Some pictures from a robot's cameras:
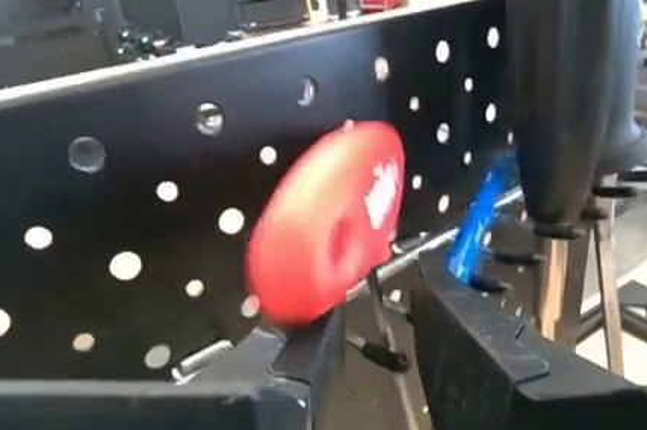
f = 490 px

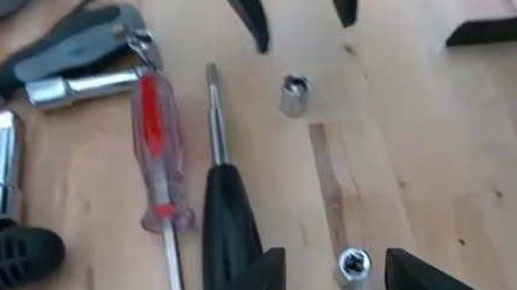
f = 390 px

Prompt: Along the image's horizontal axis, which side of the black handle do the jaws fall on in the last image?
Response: Right

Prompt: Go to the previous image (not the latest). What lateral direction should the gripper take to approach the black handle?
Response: Right

